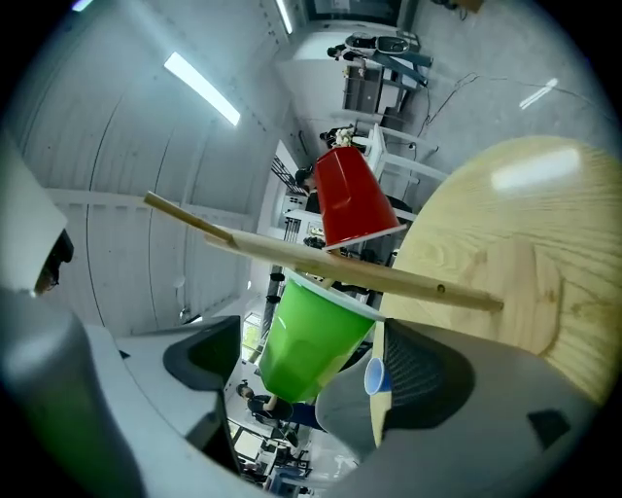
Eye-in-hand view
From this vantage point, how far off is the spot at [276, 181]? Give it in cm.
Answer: 307.2 centimeters.
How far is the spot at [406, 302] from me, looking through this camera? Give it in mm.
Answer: 367 millimeters.
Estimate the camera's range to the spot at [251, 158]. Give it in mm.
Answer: 2264 millimeters.
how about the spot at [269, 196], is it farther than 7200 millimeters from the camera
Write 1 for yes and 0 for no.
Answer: 0
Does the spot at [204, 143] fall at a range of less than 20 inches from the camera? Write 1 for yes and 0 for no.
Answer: 0
